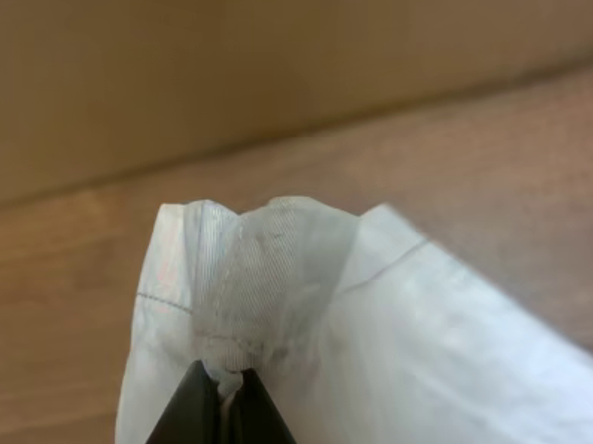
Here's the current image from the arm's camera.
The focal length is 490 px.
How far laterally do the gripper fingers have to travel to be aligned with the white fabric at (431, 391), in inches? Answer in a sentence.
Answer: Relative to the jaws, the side-to-side position of the white fabric at (431, 391) is 4.5 in to the right.
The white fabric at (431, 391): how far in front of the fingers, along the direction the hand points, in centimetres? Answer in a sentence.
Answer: Along the tool axis, the white fabric at (431, 391) sits beyond the tool tip by 12.8 cm.
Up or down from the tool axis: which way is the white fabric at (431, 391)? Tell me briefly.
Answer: It's down in the gripper's frame.
